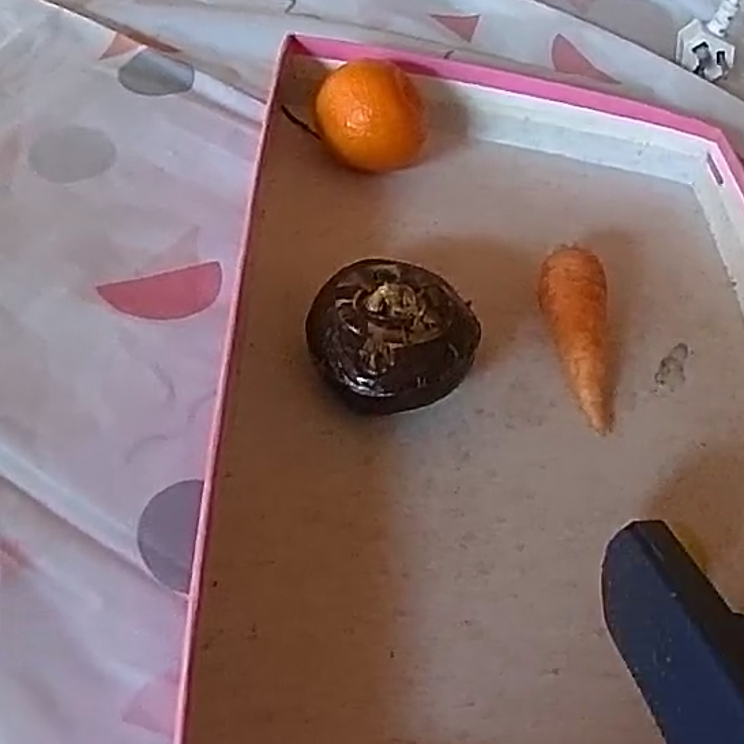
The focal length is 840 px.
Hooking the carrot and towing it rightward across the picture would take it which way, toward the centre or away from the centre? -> away from the centre
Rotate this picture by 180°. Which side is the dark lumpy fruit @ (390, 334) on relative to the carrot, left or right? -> right
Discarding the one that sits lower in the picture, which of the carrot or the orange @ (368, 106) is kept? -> the orange
